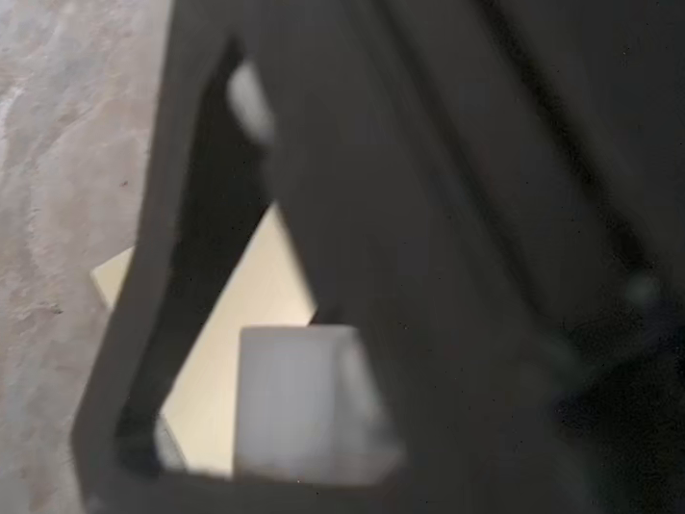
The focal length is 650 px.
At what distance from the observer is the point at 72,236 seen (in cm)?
30.2

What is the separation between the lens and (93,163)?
31.8cm

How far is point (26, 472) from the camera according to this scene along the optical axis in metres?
0.262

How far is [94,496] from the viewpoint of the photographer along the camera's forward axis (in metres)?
0.086

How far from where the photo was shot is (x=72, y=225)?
0.996 ft

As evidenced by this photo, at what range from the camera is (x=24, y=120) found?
1.076 feet

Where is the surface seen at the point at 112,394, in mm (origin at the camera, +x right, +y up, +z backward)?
(-29, -15, -81)

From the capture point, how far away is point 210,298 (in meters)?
0.074

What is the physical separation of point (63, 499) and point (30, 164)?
15.2 cm

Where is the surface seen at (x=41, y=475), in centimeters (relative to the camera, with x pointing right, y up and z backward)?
(-12.0, -7.9, -26.1)

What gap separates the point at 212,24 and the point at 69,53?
0.337 meters

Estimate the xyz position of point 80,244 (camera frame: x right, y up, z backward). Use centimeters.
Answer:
(-12.5, 0.7, -30.0)

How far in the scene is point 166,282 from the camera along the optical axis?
6.9cm

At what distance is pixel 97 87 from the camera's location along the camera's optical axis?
0.336 meters
